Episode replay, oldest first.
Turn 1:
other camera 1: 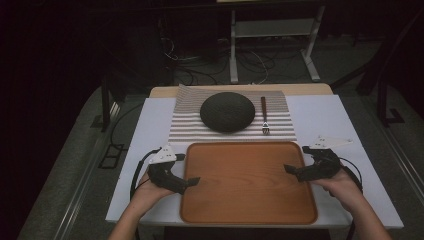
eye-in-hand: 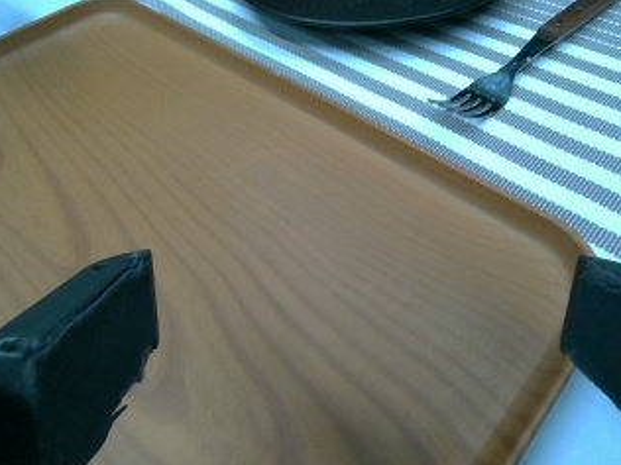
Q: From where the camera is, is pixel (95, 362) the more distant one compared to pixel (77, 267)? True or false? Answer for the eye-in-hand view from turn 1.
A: False.
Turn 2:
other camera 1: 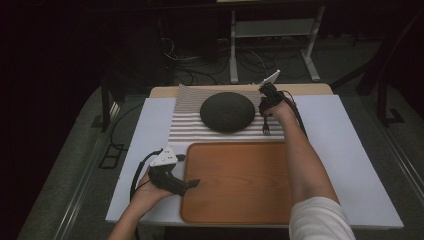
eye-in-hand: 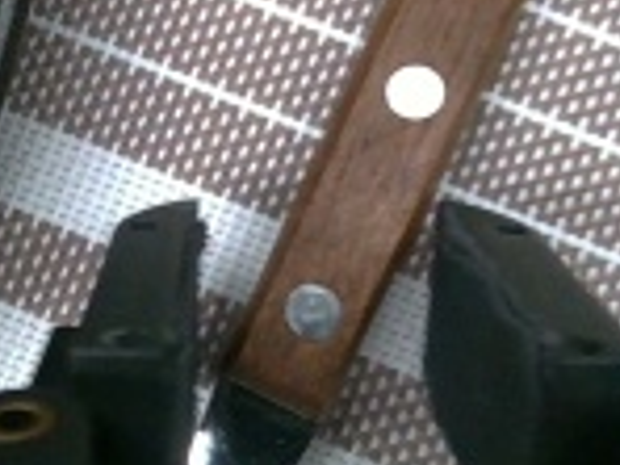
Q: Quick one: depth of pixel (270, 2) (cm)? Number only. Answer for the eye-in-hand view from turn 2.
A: 11.9
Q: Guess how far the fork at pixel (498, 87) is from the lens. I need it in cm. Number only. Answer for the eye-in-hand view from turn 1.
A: 23.4
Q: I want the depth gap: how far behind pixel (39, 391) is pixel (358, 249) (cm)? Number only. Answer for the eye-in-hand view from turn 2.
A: 2.4
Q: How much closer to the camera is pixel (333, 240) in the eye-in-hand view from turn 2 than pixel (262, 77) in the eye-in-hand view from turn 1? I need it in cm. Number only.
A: 14.9
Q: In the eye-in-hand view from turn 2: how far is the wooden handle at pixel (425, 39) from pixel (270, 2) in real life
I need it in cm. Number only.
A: 2.3
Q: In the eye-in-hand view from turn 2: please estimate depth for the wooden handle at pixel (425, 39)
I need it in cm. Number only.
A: 10.9
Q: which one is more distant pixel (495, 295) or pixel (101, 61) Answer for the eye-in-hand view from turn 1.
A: pixel (101, 61)
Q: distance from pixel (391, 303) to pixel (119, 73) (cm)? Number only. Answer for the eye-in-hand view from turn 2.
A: 4.6
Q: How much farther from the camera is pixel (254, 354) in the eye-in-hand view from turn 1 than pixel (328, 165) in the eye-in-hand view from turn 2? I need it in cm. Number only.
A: 5.1
